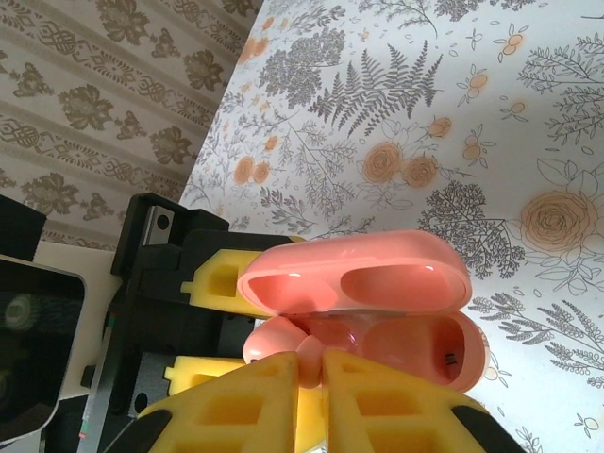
Which has the lower depth value, point (171, 326) or point (266, 279)? Answer: Point (266, 279).
Point (302, 343) — depth? No need to be exact. Answer: 10 cm.
depth of point (238, 16)
No need to be exact. Answer: 64 cm.
